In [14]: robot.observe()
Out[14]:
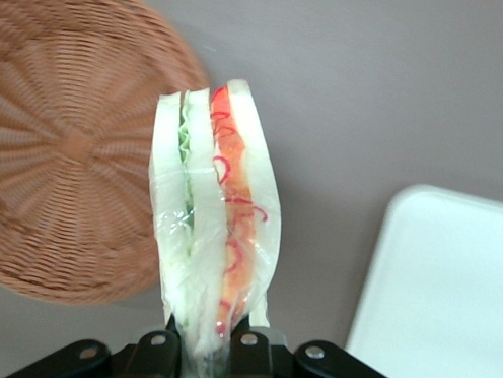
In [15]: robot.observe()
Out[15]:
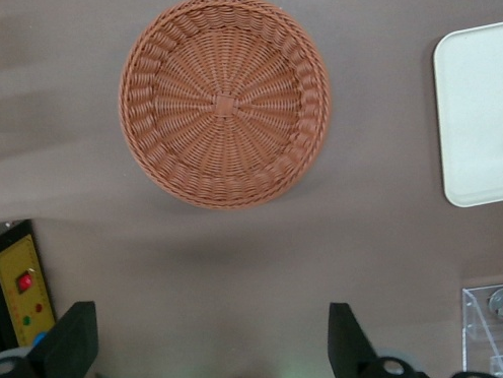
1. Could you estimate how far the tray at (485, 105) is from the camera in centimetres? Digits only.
59.1
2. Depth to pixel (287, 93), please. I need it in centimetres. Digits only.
57.4
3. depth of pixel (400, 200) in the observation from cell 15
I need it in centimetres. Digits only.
62.8
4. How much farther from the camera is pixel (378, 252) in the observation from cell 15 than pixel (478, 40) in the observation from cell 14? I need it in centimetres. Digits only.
28.8
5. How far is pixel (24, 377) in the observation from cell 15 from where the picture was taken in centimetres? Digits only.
10.1
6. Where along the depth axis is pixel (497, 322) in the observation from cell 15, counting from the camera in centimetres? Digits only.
67.8
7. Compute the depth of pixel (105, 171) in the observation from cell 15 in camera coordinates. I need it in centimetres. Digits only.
61.5
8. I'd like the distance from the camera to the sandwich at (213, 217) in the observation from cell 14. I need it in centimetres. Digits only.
14.8
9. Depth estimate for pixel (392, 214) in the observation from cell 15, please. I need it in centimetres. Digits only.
63.3
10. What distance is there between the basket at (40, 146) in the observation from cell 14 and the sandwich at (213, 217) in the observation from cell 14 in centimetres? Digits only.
31.5
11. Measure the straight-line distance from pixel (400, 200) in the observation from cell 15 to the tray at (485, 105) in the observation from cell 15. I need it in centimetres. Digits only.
18.8
